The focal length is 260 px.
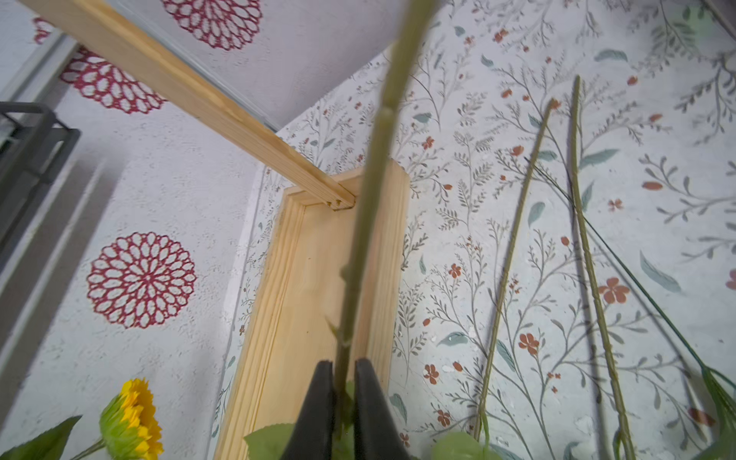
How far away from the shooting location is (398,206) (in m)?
0.34

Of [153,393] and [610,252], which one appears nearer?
[610,252]

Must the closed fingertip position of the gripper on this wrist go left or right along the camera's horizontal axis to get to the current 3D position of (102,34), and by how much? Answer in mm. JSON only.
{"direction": "left", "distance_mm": 199}

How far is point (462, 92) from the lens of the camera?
14.43 inches

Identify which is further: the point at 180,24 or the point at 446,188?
the point at 180,24

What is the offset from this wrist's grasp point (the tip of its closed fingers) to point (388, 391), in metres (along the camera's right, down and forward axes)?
(0.043, 0.123, 0.196)

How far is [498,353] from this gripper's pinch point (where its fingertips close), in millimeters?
206

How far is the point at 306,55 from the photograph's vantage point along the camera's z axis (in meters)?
0.60

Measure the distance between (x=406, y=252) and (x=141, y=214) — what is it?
51.3cm

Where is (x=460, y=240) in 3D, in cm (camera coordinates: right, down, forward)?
(12.7, 1.4, 29.6)

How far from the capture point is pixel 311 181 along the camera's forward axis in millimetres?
368

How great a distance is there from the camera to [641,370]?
183 mm

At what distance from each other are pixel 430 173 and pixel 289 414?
1.233 ft

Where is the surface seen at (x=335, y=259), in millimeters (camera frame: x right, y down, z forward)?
(-23, 48, 415)

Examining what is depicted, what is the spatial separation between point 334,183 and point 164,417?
19.73 inches

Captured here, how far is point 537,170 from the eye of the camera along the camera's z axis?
10.60 inches

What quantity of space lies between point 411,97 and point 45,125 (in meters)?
0.52

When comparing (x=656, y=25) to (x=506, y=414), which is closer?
(x=506, y=414)

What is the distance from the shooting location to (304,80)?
662mm

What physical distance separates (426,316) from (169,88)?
34.4 centimetres

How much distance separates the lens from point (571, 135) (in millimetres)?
256

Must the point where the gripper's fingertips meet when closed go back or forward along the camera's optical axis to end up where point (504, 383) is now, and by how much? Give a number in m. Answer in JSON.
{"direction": "forward", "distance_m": 0.133}

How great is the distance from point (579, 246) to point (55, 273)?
2.262 ft

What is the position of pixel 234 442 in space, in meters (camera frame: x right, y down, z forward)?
(-0.174, 0.304, 0.389)

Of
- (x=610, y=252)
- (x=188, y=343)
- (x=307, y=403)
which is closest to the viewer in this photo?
(x=307, y=403)

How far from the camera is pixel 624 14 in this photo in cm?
27.0

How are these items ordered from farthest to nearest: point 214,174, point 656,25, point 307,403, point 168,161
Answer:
point 214,174
point 168,161
point 656,25
point 307,403
